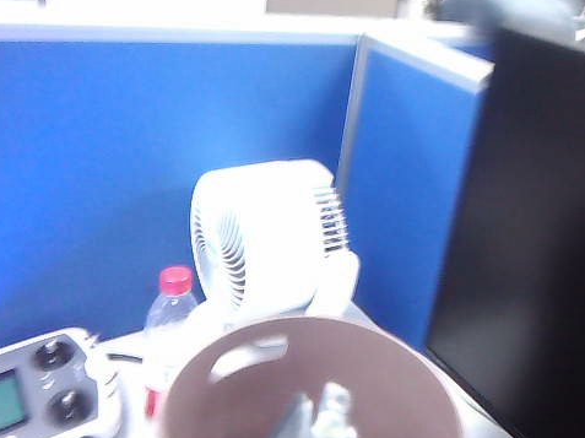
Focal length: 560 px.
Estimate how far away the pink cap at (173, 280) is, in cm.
61.4
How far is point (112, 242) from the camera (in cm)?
74.7
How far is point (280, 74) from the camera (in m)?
0.80
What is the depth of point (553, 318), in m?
0.47
